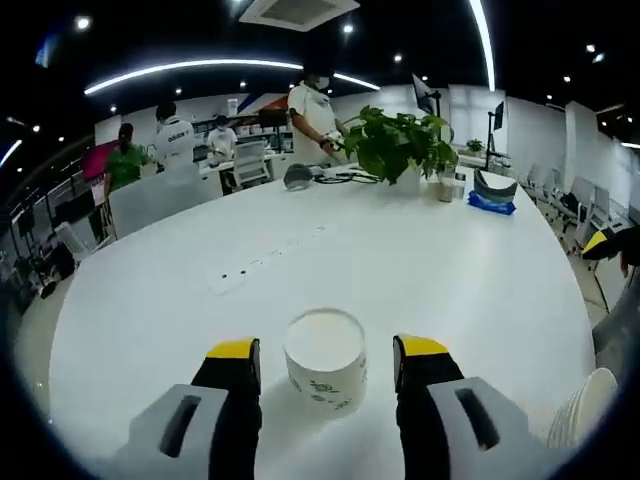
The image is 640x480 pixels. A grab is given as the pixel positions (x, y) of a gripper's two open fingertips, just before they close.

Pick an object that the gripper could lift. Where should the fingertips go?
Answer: [[276, 364], [377, 355]]

